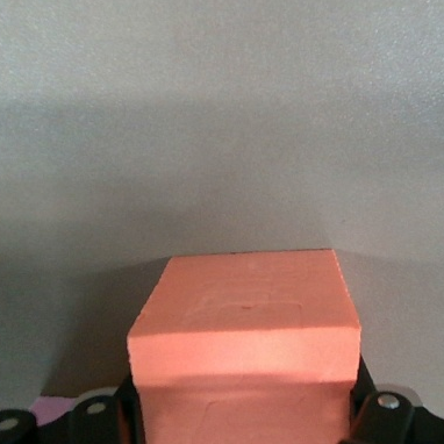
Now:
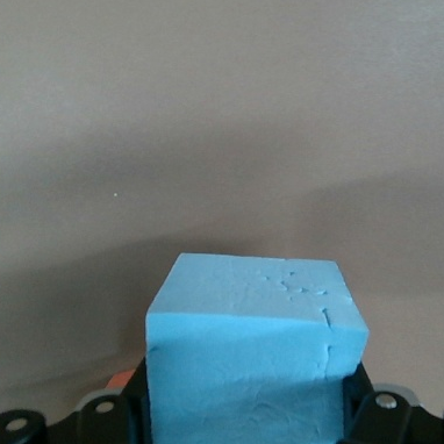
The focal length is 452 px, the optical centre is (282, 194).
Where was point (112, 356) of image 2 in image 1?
[176, 226]
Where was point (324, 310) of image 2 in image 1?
moved
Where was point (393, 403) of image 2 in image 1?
on the gripper
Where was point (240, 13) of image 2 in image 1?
out of view
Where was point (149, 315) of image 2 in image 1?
moved
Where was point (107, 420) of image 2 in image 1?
on the gripper
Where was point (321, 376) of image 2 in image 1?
moved
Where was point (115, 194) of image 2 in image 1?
out of view
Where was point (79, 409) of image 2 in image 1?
on the gripper
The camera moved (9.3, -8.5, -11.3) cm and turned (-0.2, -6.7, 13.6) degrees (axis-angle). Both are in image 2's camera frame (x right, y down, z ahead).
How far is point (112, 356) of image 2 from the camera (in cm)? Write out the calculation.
In image 1: (176, 226)
Lens distortion: small
Corrected for the turn = (176, 226) rotated by (0.2, 6.7, -13.6) degrees = (240, 241)
Parallax in x = 240 - 112 = 128 px
Pixels from centre = 240 - 282 = -42 px
Depth = (focal length · move right - pixels from centre · move ahead) / parallax = (452 · 9.3 - (-42) · (-11.3)) / 128 = (4203.6 - 474.6) / 128 = 3729 / 128 = 29.1 cm
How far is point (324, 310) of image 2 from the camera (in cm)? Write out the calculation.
In image 1: it moved, so can't triangulate
Depth ≈ 12.9 cm
